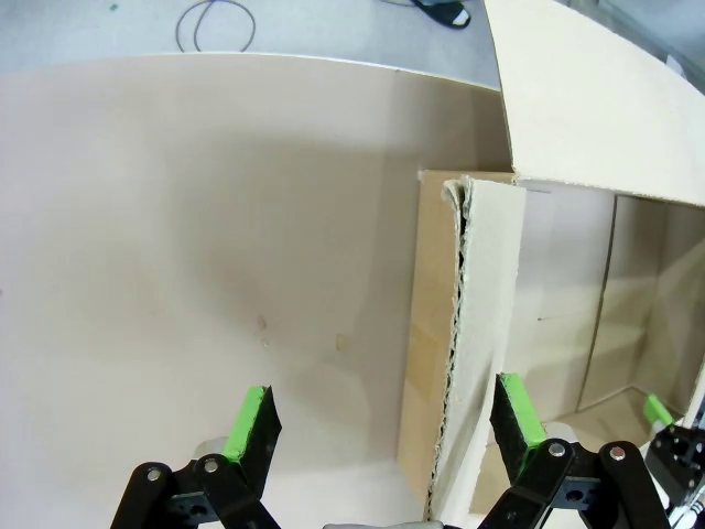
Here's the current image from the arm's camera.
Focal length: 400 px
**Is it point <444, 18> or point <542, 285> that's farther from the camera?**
point <444, 18>

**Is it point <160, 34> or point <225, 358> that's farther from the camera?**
point <160, 34>

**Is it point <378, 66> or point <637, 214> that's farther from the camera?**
point <637, 214>

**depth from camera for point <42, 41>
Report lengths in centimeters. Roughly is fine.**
79

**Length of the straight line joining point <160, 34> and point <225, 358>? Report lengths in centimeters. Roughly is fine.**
110

